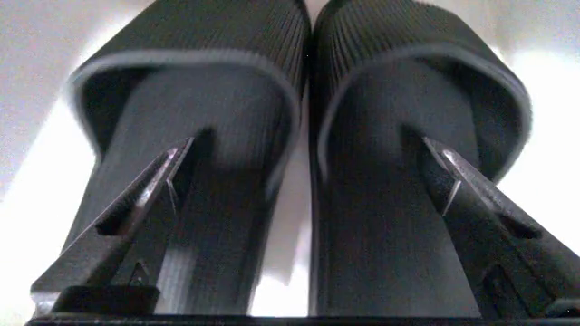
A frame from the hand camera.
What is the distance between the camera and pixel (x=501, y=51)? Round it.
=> The depth of pixel (x=501, y=51) is 20 centimetres.
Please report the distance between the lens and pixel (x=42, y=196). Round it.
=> The distance between the lens and pixel (x=42, y=196) is 17 centimetres.
